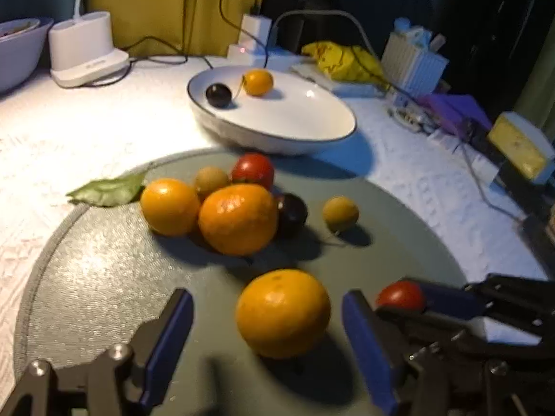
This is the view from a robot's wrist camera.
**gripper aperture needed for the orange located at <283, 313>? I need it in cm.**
~4.1 cm

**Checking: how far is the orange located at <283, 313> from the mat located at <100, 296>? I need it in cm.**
~9.6 cm

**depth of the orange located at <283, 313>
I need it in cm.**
~11.1 cm

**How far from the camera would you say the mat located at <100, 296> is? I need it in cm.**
~13.2 cm

